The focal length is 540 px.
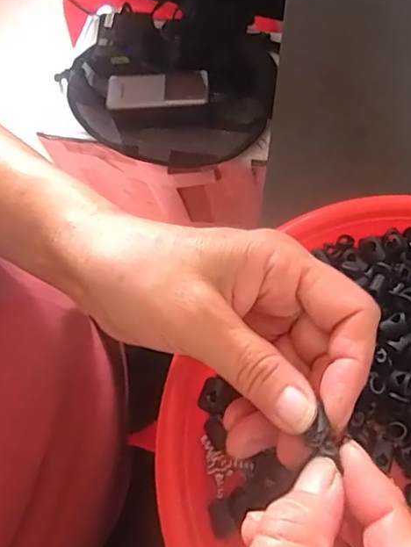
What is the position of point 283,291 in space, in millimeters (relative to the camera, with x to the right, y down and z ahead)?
(31, 7, 208)

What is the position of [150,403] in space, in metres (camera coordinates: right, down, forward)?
(-0.047, 0.118, 0.534)

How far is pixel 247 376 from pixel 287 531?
0.055 metres

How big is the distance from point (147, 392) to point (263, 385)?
35.0 centimetres

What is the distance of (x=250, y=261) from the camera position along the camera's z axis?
8.26 inches

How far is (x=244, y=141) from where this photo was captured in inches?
27.45

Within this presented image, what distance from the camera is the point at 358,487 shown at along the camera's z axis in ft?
0.560

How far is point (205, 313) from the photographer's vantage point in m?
0.198

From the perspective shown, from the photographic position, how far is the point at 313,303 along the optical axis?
20.4 centimetres

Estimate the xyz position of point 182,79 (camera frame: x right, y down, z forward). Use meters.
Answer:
(-0.029, -0.254, 0.683)

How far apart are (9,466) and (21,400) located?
0.113 feet

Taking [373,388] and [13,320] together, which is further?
[13,320]

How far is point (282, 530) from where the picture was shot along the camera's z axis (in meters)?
0.157

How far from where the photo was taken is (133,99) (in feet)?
2.206

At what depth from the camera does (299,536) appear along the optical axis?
156 millimetres

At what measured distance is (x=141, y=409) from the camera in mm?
533

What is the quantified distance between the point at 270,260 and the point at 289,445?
67 mm

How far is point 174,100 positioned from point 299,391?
0.550m
